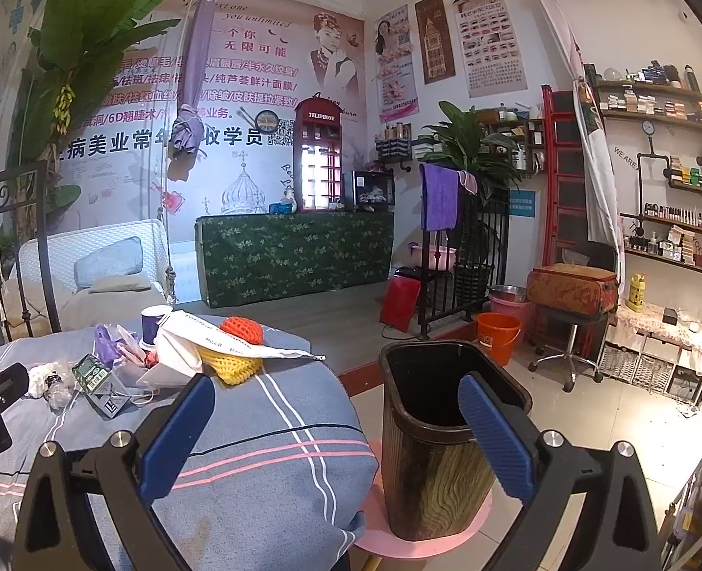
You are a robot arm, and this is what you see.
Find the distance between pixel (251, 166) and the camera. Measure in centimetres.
258.4
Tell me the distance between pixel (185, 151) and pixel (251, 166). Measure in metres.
0.728
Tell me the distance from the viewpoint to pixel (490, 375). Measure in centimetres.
46.9
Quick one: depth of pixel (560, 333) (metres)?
1.657
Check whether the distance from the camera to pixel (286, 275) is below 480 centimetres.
yes
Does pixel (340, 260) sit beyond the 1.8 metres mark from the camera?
yes
